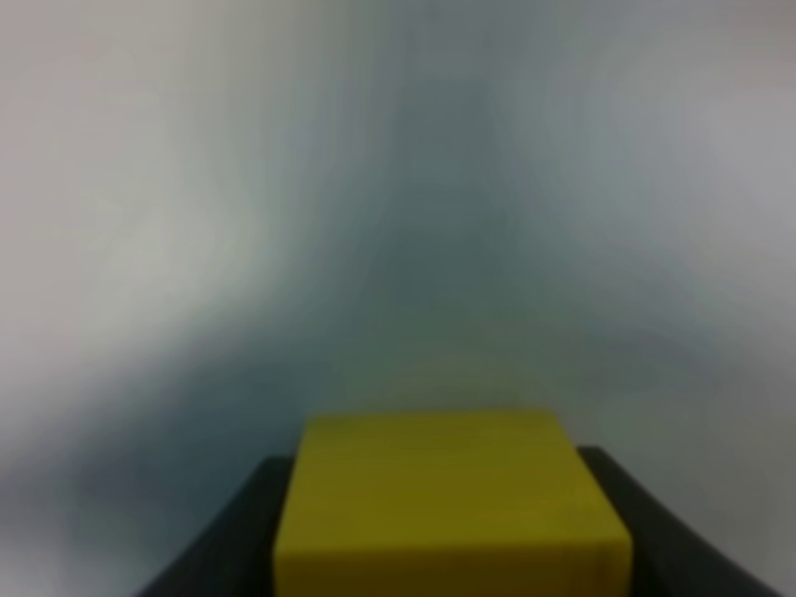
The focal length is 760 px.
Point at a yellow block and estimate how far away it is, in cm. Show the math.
Location: (463, 504)
Endpoints: (286, 503), (608, 503)
Apparent span = 608 - 286 = 322 px
Actual span ~ 4.6 cm
Distance from the camera = focal length * actual span / apparent span = 760 * 4.6 / 322 = 10.9 cm
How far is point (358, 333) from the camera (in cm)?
12.6
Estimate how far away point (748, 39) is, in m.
0.120
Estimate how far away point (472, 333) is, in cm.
12.7
